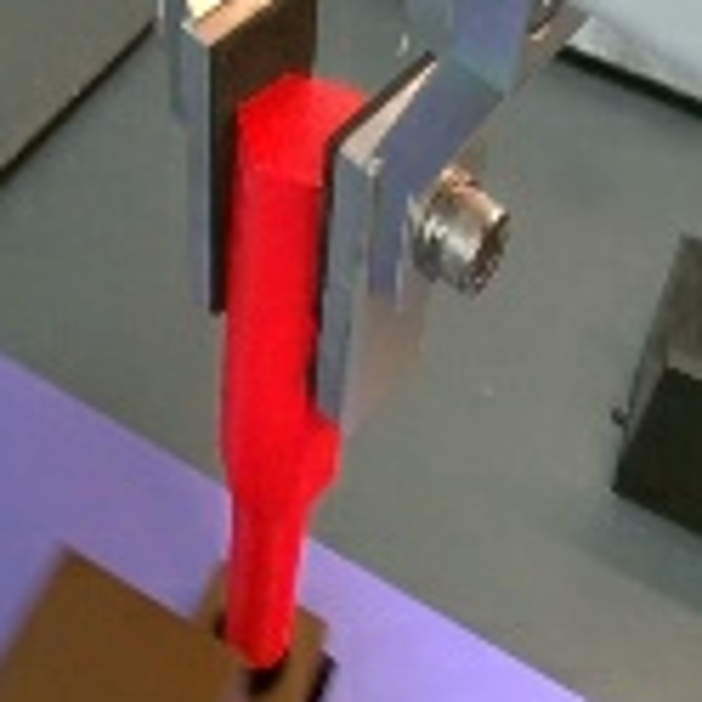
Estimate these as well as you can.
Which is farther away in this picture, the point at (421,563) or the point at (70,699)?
That's the point at (421,563).

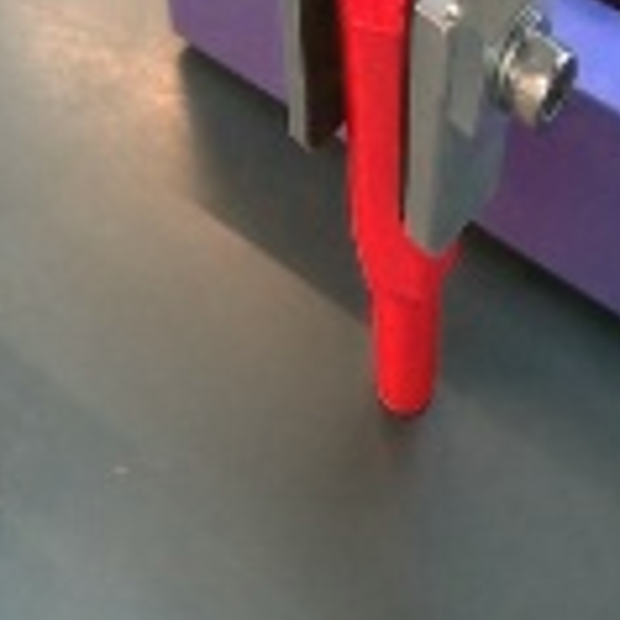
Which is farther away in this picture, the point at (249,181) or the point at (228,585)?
That's the point at (249,181).

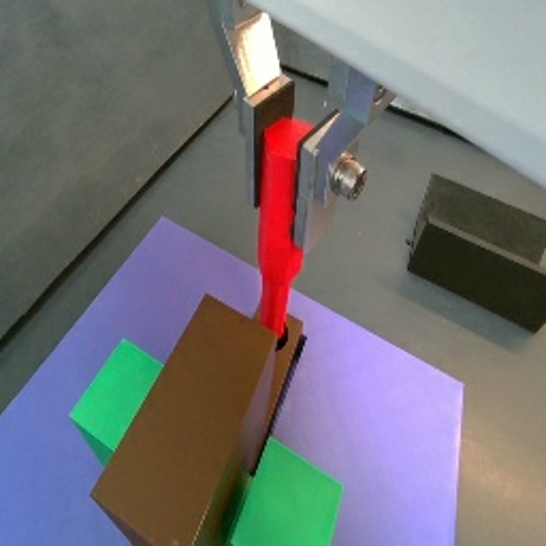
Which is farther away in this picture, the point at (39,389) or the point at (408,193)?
That's the point at (408,193).

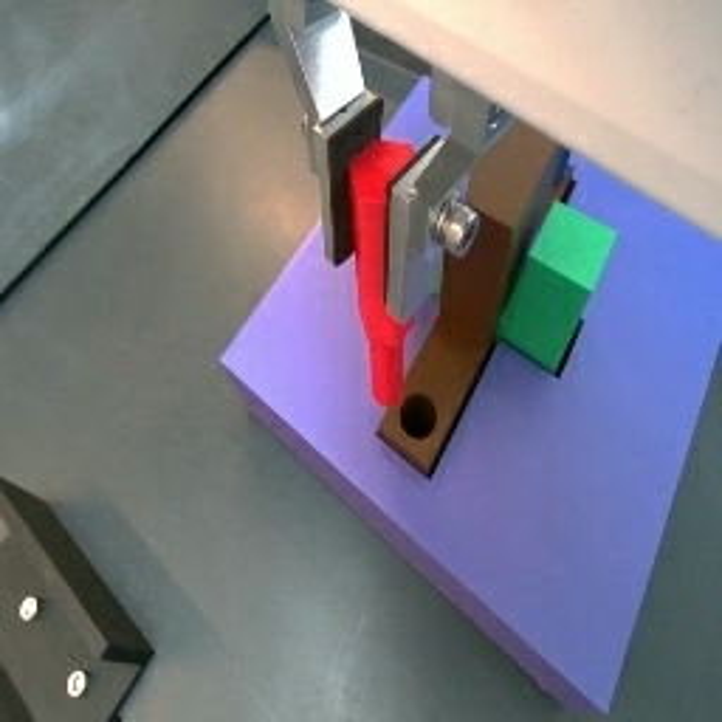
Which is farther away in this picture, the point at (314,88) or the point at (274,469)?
That's the point at (274,469).

